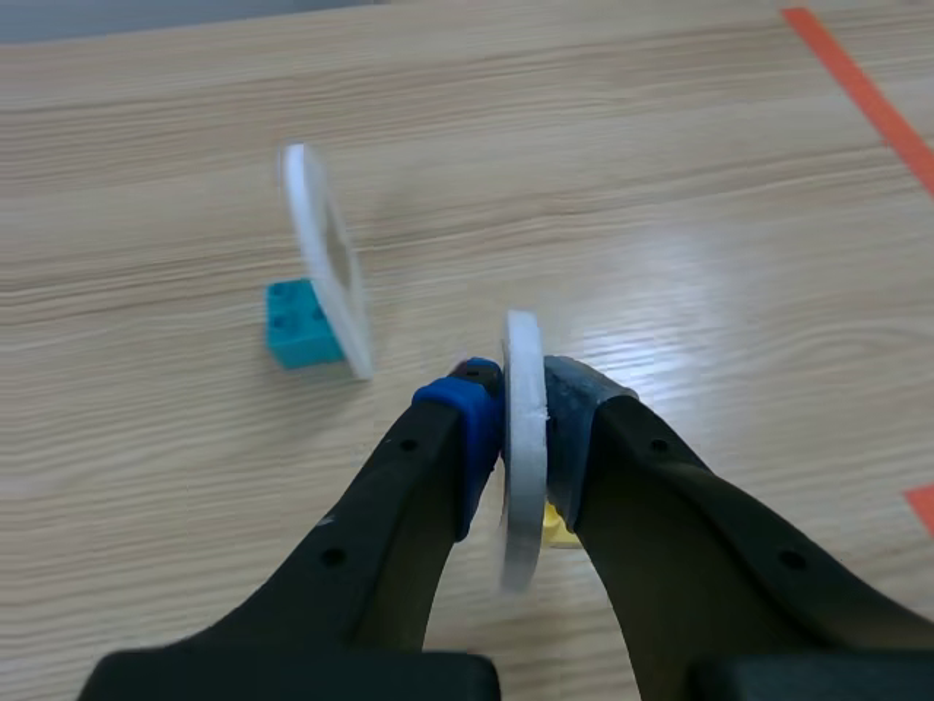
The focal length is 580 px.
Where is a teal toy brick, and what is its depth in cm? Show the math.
Position in the image: (299, 336)
Edges: (275, 284), (311, 363)
Apparent span = √((311 − 275)² + (363 − 284)²) = 87 px
Real span ≈ 3.7 cm
Depth = focal length × real span ÷ apparent span = 580 × 3.7 ÷ 87 = 24.7 cm
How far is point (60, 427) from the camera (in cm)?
24.4
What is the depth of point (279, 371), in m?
0.25
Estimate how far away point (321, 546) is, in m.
0.07
